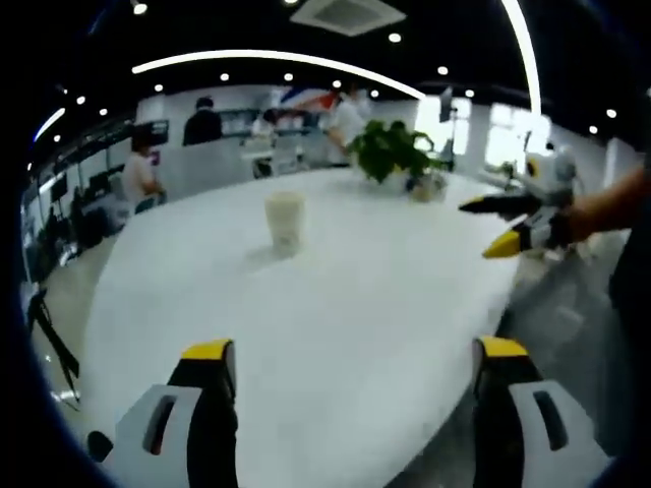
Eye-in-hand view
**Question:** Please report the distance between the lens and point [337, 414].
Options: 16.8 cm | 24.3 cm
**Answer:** 16.8 cm

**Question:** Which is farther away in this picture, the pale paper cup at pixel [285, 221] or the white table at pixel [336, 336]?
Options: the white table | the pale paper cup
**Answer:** the pale paper cup

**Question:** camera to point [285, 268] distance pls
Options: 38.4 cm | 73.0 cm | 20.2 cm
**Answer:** 38.4 cm

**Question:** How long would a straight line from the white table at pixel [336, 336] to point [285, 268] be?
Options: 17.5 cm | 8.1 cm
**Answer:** 17.5 cm

